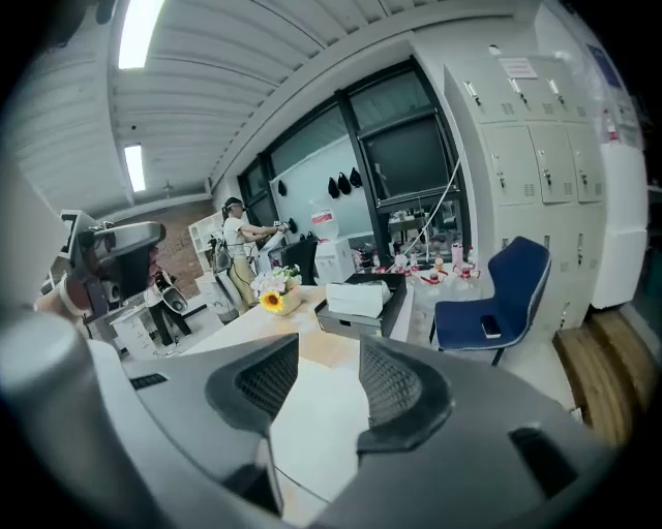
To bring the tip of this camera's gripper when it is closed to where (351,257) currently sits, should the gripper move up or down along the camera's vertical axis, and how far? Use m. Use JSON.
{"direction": "up", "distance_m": 0.082}

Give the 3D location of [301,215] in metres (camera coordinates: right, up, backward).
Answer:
(-0.447, 0.709, -2.384)

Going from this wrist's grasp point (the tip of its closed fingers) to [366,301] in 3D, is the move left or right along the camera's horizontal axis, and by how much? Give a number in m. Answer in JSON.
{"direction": "right", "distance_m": 0.095}

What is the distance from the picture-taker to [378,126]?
1.273m

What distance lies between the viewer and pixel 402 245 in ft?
5.858

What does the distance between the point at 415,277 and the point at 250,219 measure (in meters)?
3.342

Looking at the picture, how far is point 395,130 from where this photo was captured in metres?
1.277

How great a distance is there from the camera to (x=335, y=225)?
5.025ft

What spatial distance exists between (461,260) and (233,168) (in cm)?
386.6

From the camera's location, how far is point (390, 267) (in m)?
1.592

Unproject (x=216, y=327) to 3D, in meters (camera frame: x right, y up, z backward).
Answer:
(-2.014, -1.187, -2.306)

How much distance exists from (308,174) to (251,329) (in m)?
2.112

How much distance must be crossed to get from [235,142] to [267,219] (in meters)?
1.542

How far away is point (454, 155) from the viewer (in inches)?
39.90

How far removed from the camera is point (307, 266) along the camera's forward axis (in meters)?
1.288

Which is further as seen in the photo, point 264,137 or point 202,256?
point 202,256

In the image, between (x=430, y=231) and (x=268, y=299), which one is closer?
(x=268, y=299)

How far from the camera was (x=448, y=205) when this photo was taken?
4.585 feet

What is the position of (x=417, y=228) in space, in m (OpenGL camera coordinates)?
(0.982, 0.356, -1.608)

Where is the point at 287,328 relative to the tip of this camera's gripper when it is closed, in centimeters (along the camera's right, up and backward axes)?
(-14.5, -18.7, -41.3)

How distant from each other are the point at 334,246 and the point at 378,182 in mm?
956

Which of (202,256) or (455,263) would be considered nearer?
(455,263)

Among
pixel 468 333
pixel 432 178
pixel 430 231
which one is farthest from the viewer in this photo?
pixel 430 231

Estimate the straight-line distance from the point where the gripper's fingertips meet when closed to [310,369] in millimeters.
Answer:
299

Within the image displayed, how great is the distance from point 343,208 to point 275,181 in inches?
54.68

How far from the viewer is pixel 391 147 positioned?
4.608 ft

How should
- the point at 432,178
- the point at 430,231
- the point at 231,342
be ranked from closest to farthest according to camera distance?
1. the point at 231,342
2. the point at 432,178
3. the point at 430,231
